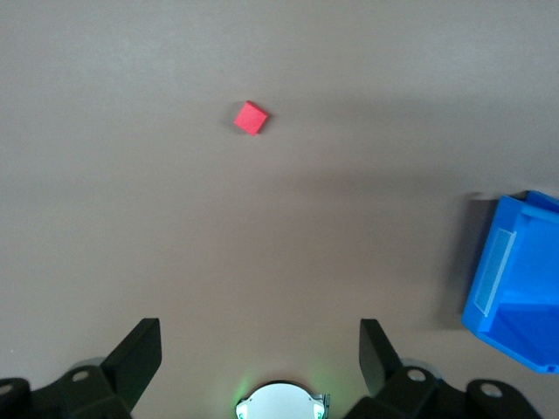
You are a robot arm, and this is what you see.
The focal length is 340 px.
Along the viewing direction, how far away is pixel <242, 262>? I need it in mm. 600mm.
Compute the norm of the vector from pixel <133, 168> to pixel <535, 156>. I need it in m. 0.640m.
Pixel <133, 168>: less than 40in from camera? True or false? True.
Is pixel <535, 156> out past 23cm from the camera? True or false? True.
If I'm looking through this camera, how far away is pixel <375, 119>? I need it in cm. 51.0cm.
